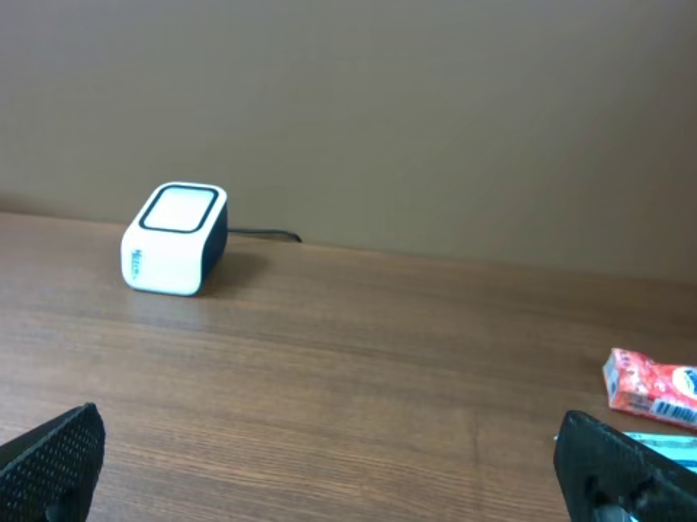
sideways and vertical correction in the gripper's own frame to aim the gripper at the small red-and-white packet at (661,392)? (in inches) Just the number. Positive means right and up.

10, -7

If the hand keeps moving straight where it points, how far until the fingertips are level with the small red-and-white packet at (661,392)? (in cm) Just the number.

22

